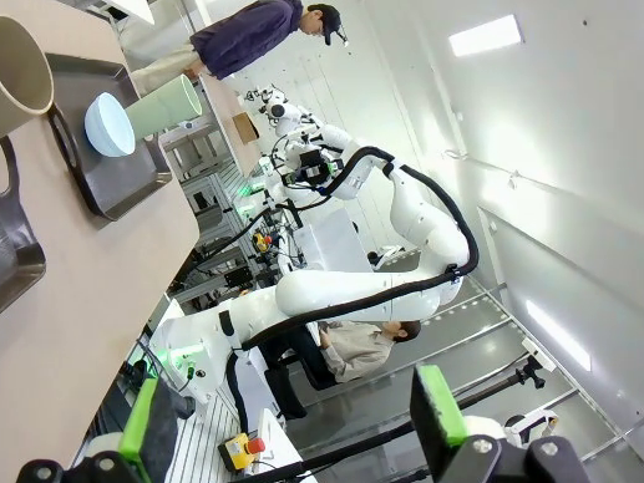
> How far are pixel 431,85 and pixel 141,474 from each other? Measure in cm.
roughly 487.6 cm
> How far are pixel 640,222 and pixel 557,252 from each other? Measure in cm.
roughly 99.1 cm
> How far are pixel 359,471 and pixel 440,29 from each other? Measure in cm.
roughly 382.9 cm
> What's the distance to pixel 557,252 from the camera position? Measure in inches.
Close to 116.0 in.
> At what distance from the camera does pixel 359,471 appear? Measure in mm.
Estimated at 3280 mm.
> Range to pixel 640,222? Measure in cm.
Maybe 197.2 cm.
